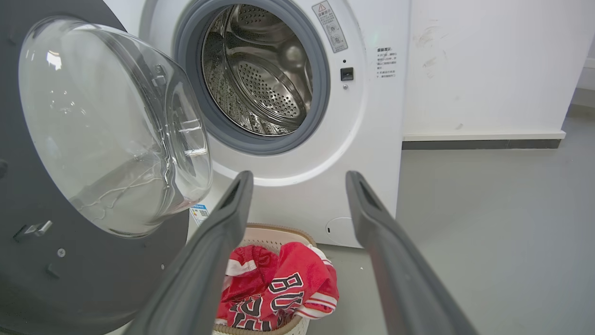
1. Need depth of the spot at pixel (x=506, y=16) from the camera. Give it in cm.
74.1cm, roughly.
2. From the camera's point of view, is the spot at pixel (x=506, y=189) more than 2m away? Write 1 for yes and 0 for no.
0
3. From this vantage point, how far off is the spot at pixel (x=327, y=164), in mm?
Estimated at 518mm.
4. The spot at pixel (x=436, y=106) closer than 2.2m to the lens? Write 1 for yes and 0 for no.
1
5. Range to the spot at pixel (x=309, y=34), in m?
Roughly 0.398m.
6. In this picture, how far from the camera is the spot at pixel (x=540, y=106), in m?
Looks like 0.856m.
